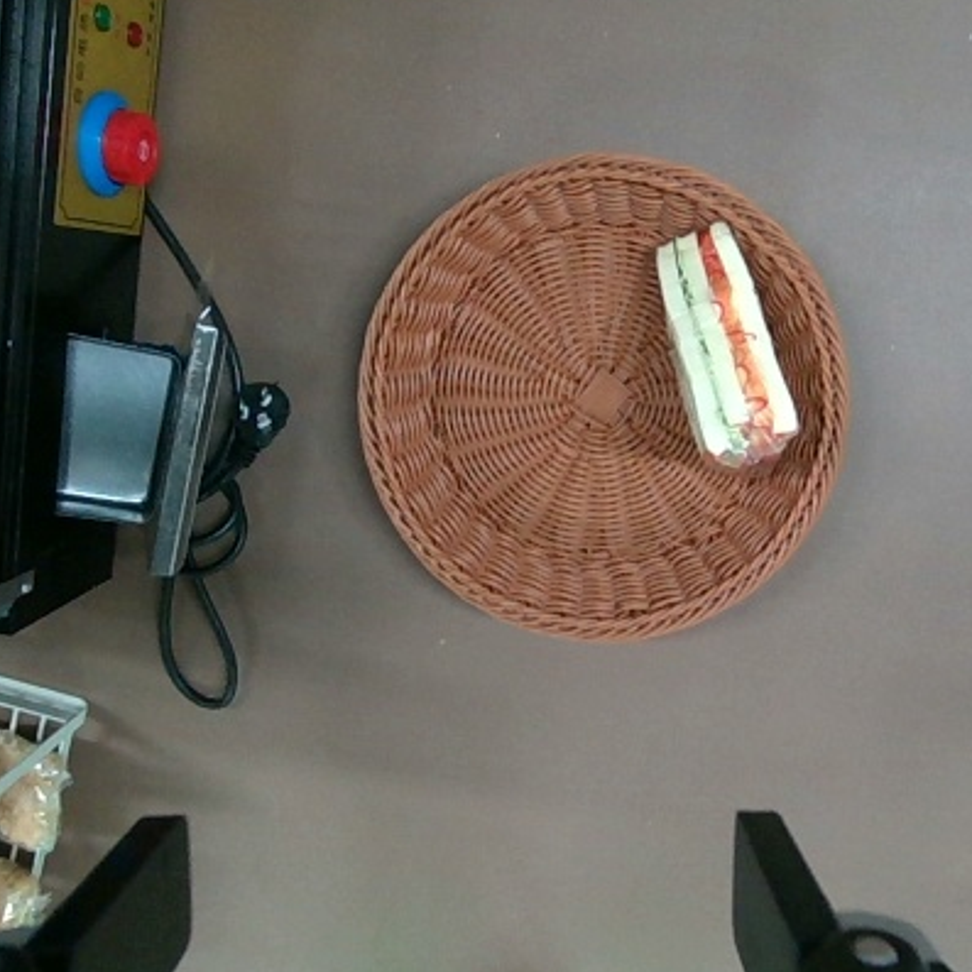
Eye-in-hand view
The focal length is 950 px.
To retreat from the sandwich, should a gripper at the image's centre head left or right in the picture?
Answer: left
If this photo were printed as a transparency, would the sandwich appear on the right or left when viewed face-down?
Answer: left
